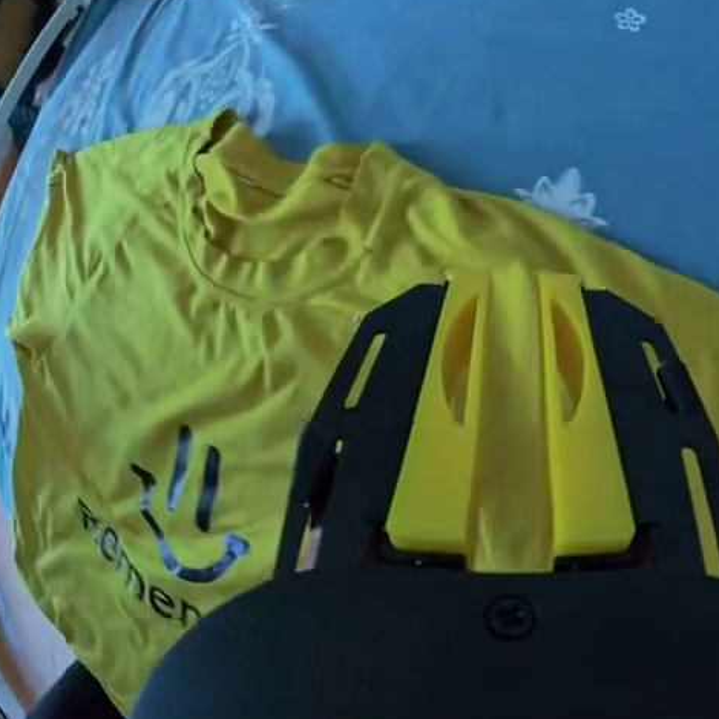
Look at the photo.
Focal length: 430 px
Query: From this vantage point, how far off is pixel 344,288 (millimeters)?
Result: 396 mm
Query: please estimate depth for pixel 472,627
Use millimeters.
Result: 48 mm
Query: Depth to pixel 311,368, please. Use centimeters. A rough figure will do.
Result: 40 cm
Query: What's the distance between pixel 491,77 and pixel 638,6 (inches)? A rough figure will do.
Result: 7 in
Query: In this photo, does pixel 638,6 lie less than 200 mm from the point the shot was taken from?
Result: no
